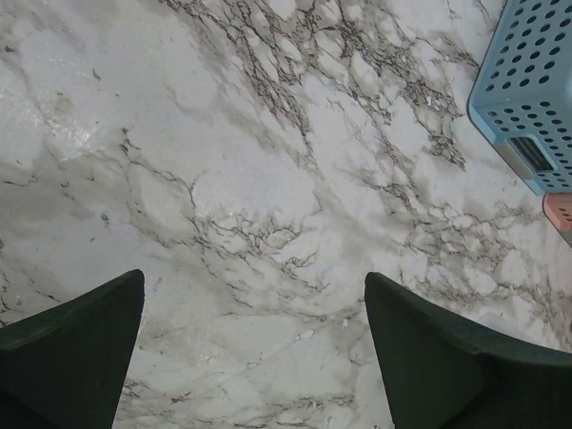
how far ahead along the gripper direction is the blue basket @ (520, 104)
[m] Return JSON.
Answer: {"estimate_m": 0.236}
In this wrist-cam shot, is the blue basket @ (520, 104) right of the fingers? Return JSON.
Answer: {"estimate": true}
